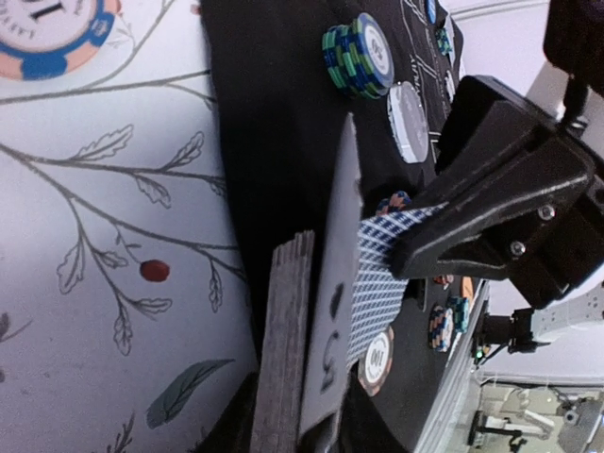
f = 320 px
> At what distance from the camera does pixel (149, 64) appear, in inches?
Approximately 2.8 in.
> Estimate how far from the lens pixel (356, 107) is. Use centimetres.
Roughly 15.6 cm from the viewpoint.
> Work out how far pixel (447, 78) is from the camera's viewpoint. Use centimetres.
Close to 40.1 cm.
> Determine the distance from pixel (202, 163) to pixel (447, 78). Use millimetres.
Somewhere around 442 mm.
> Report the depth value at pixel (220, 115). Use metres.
Around 0.088 m.
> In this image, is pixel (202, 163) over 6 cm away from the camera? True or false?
True
